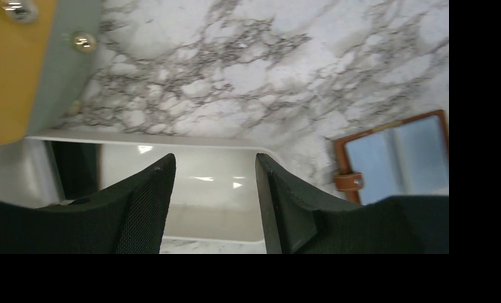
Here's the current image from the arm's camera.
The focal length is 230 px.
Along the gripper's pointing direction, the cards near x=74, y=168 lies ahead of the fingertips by 0.077m.
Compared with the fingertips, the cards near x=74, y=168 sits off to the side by 0.197m to the left.
